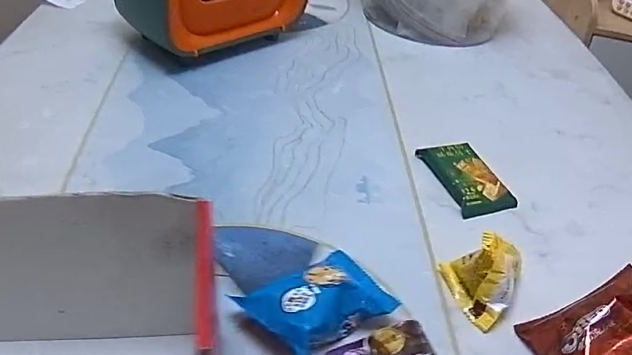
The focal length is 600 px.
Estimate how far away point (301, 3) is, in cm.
63.7
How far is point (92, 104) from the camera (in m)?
0.512
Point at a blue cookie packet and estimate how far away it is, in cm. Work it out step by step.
Pixel: (318, 305)
Opposite edges: (299, 272), (336, 340)
Size in pixels = sqrt((336 - 299)**2 + (340 - 272)**2) = 77 px
Physical size ~ 4.8 cm
Depth = focal length * physical size / size in pixels = 600 * 4.8 / 77 = 37.4 cm
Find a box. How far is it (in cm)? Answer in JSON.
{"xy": [57, 305], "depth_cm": 30.2}
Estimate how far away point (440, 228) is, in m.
0.460
